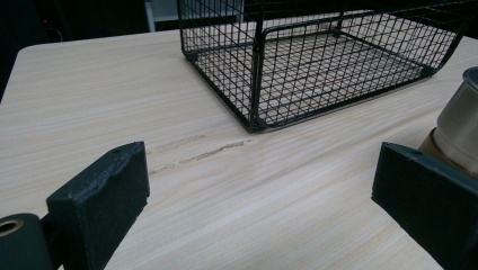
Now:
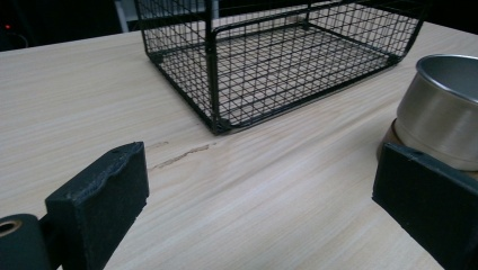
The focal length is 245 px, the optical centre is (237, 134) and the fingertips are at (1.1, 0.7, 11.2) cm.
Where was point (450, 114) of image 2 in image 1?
out of view
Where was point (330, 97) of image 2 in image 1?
[362, 104]
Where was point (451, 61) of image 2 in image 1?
out of view
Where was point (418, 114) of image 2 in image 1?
[462, 123]
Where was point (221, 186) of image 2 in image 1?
[257, 181]
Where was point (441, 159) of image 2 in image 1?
out of view
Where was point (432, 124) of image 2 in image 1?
[475, 133]
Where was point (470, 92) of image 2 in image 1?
out of view
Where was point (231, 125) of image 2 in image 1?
[266, 124]
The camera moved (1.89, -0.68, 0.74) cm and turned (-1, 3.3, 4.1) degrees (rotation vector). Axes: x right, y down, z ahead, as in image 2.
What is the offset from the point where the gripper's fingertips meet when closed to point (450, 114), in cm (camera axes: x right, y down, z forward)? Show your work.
Match in image 1: out of view, so can't triangulate
Depth by eye ≈ 14.3 cm
Right of the camera ≈ 12.6 cm
Down from the camera ≈ -1.2 cm
Offset = (right, down, depth) - fingertips = (12.6, -1.2, 14.3) - (1.1, 0.7, 11.2) = (11.5, -1.9, 3.1) cm
Between the fingers? no
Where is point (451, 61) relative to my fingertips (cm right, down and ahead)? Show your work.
Match in image 1: out of view, so can't triangulate
Depth by eye ≈ 18.3 cm
Right of the camera ≈ 16.1 cm
Down from the camera ≈ -5.6 cm
Offset = (right, down, depth) - fingertips = (16.1, -5.6, 18.3) - (1.1, 0.7, 11.2) = (15.0, -6.3, 7.1) cm
Between the fingers? no
